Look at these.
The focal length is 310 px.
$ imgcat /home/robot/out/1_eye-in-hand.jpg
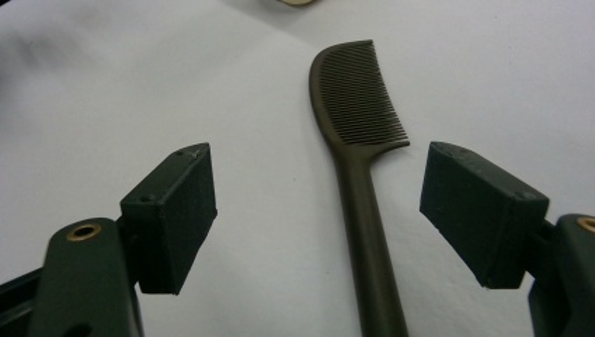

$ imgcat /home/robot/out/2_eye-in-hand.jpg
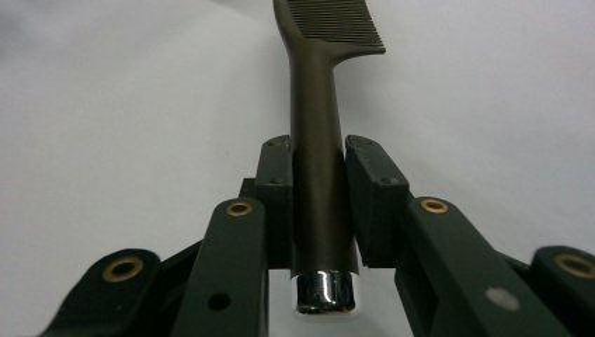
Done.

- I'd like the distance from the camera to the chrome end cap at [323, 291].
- 0.071 metres
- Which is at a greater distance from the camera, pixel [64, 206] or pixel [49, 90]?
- pixel [49, 90]
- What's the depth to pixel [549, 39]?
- 0.174 metres
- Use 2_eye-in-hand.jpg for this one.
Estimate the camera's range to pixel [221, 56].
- 0.220 metres
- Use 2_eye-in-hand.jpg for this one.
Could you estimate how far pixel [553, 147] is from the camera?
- 0.141 metres
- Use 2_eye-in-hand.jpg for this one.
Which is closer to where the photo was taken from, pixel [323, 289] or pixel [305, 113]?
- pixel [323, 289]
